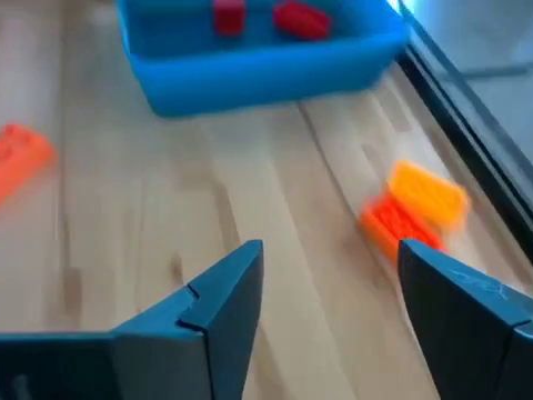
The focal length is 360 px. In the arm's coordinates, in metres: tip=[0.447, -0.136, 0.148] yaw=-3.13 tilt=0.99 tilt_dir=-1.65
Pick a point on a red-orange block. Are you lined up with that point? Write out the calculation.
Red-orange block: pixel (393, 220)
Going straight down, the gripper lands at: (291, 364)
Error right in the picture ≈ 0.073 m
Error up in the picture ≈ 0.100 m
Picture right, in the arm's axes = (cos(yaw), sin(yaw)) = (cos(-3.13), sin(-3.13)) = (-1.000, -0.012)
Picture up, in the arm's axes = (-sin(yaw), cos(yaw)) = (0.012, -1.000)
Move = error right * picture right + error up * picture up = 0.073 * (-1.000, -0.012) + 0.100 * (0.012, -1.000) = (-0.072, -0.101) m
Goal = tip + move = (0.447, -0.136) + (-0.072, -0.101) = (0.375, -0.237) m
Length of the move = sqrt((-0.072)^2 + (-0.101)^2) = 0.124 m
Lined up (within 0.02 m)? 0.124 >= 0.02, so no
